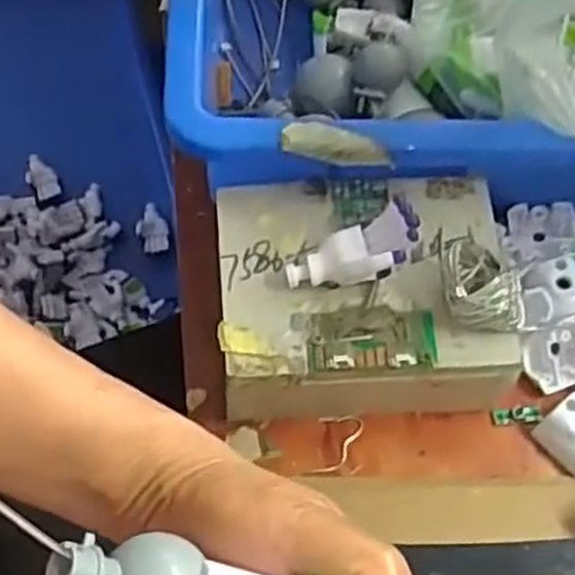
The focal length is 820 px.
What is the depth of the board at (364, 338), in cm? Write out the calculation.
Edges: (306, 340), (435, 335)
True size ≈ 5.2 cm
Size in the image = √((435 − 306)² + (340 − 335)²) = 129 px
Distance from the camera = focal length × true size ÷ size in the image = 820 × 5.2 ÷ 129 = 33.1 cm
